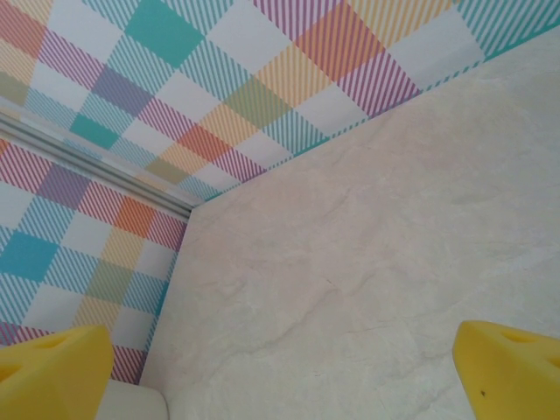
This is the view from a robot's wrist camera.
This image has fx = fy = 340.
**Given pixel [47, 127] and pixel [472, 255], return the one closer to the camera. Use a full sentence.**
Looking at pixel [47, 127] and pixel [472, 255], what sits nearer the lens is pixel [472, 255].

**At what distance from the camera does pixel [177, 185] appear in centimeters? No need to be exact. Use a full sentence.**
The image puts pixel [177, 185] at a depth of 88 cm.

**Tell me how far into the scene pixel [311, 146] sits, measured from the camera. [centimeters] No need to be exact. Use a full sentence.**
The range from the camera to pixel [311, 146] is 65 cm.

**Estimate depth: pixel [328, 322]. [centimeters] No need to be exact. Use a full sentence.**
In camera coordinates, pixel [328, 322] has a depth of 43 cm.

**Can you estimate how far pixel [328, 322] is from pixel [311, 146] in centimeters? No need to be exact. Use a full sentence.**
The straight-line distance between pixel [311, 146] and pixel [328, 322] is 34 cm.

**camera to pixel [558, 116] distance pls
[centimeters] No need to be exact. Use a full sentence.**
Pixel [558, 116] sits 33 cm from the camera.

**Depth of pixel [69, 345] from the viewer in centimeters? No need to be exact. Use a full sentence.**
The camera sees pixel [69, 345] at a depth of 8 cm.

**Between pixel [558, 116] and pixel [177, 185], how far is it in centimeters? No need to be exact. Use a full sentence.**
The straight-line distance between pixel [177, 185] and pixel [558, 116] is 76 cm.

